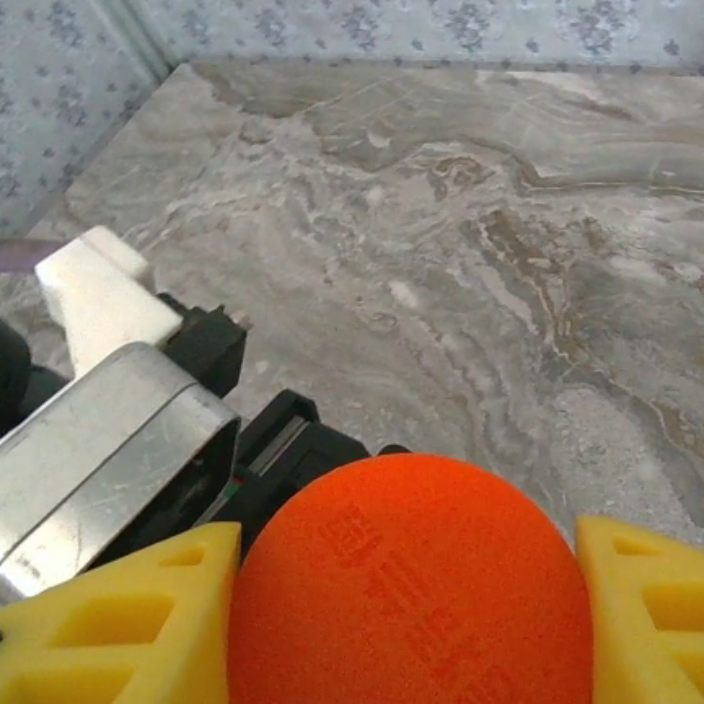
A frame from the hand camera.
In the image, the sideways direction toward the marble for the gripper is right.
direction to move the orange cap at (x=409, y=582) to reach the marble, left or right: right
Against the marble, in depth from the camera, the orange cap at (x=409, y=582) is closer.
